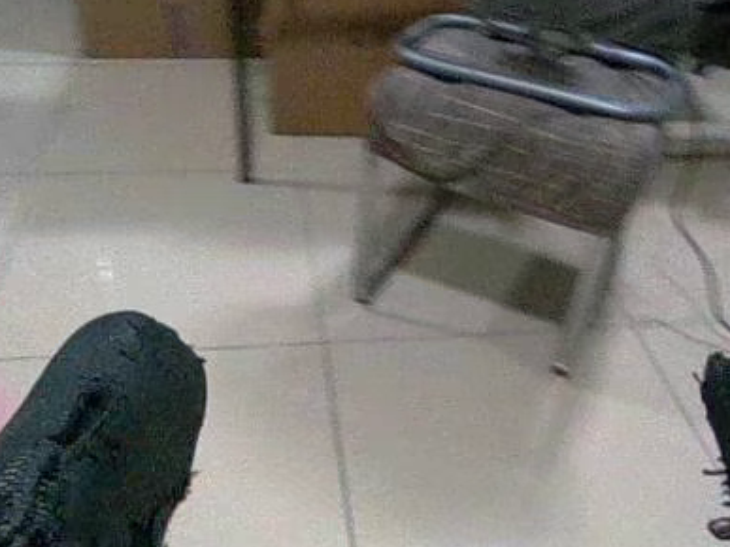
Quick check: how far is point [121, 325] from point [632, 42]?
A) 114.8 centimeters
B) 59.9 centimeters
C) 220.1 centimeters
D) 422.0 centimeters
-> A)
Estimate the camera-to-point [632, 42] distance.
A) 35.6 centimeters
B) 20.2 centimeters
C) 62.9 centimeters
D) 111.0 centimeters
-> D)
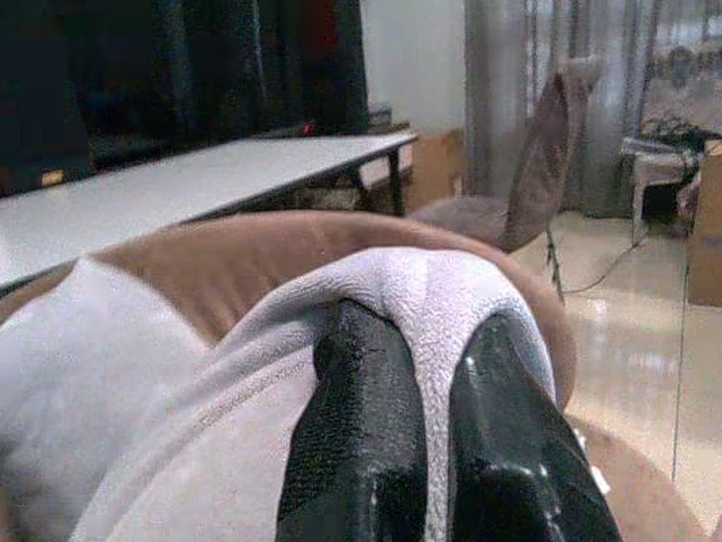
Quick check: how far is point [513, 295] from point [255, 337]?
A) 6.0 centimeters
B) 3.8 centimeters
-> A)
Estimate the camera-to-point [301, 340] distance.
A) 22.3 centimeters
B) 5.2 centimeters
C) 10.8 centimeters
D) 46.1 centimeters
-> C)
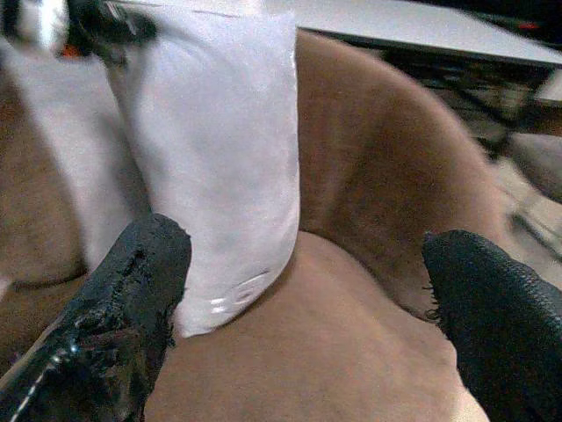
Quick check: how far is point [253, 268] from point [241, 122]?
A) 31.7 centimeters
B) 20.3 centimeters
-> B)
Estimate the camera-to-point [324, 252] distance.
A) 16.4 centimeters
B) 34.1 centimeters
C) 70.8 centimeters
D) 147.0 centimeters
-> C)
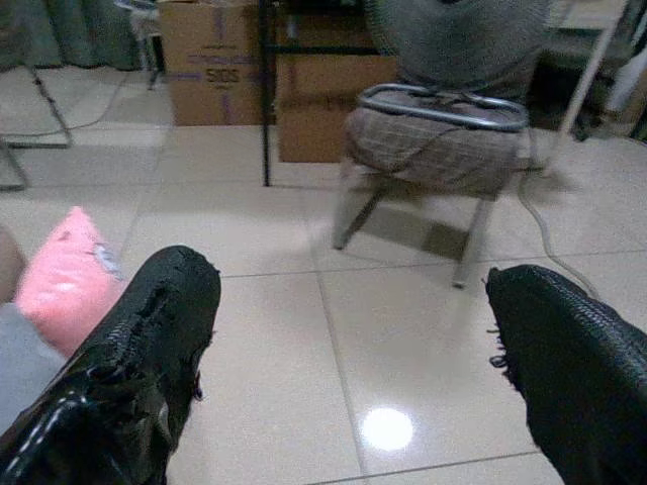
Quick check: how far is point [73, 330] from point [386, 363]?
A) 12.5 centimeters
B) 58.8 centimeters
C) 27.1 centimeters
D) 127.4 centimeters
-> B)
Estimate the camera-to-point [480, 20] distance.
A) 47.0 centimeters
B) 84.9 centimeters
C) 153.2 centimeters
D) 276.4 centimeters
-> B)
